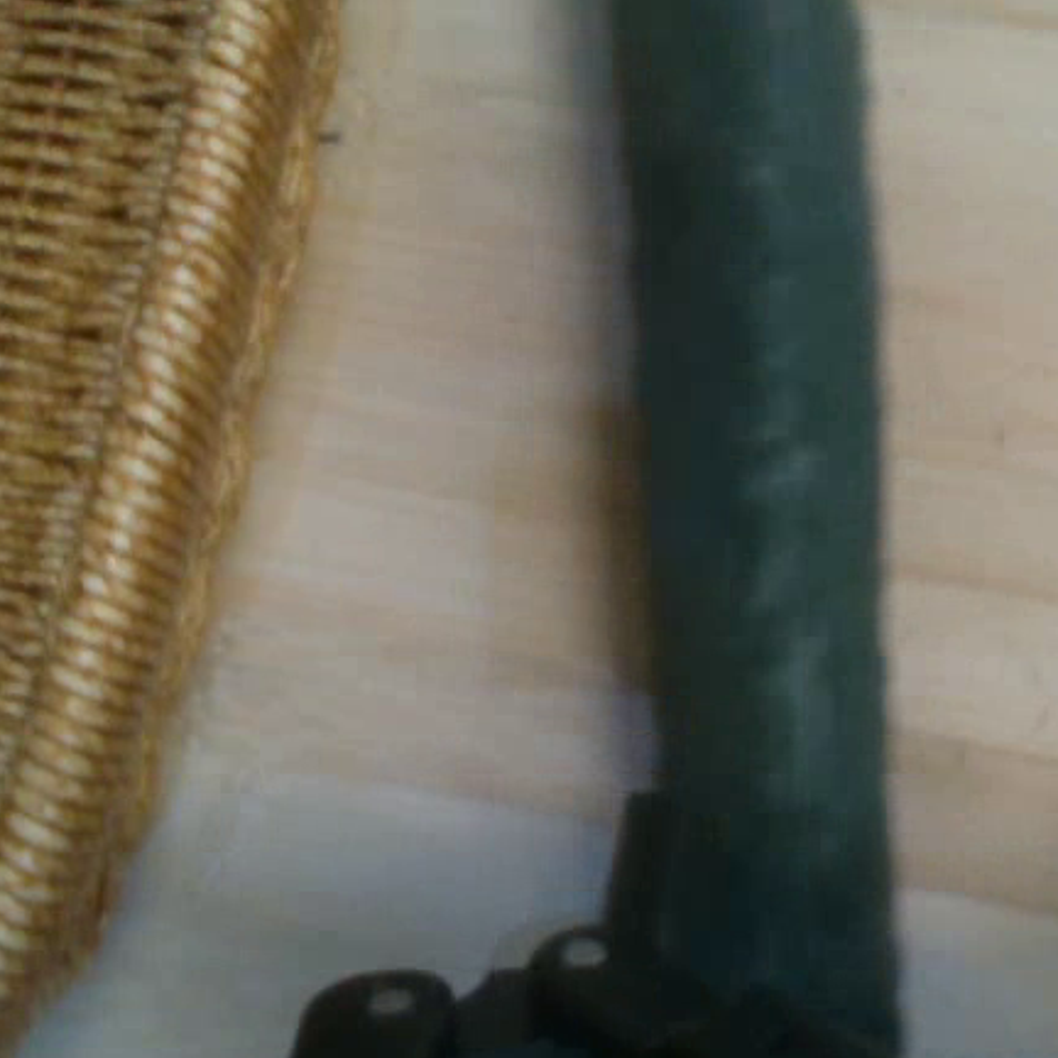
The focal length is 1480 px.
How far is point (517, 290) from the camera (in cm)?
25.4
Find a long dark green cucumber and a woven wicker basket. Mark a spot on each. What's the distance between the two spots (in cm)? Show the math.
Long dark green cucumber: at (743, 94), depth ≈ 23.9 cm
Woven wicker basket: at (128, 126), depth ≈ 25.0 cm
Gap in the image plane ≈ 10.3 cm
Depth gap = 25.0 − 23.9 = 1.1 cm
Distance = √(gap in the image plane² + depth gap²) = √(10.3² + 1.1²) = 10.4 cm
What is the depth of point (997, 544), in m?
0.245
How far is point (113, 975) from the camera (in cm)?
24.0
